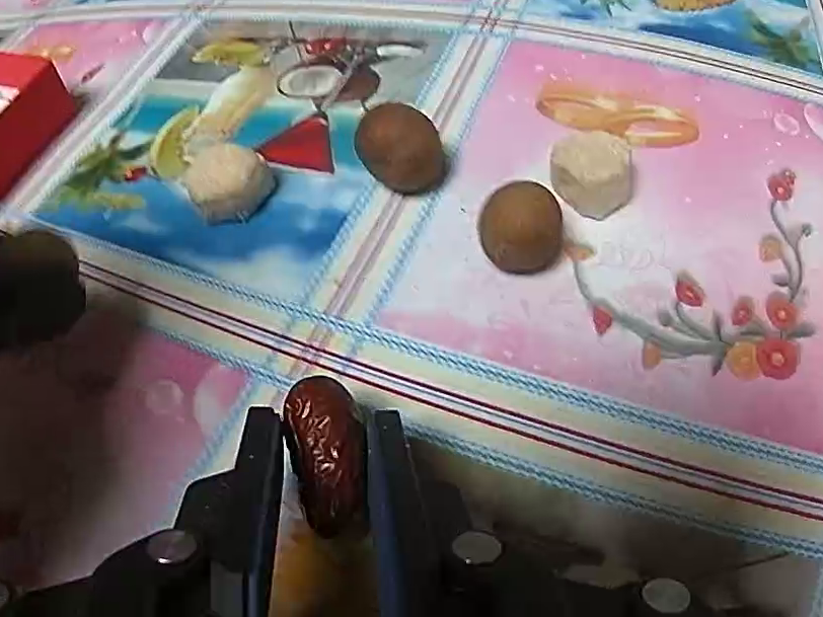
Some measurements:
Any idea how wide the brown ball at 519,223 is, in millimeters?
about 20 mm

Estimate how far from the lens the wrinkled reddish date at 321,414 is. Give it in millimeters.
about 113 mm

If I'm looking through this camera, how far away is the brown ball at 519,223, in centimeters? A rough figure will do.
about 14 cm

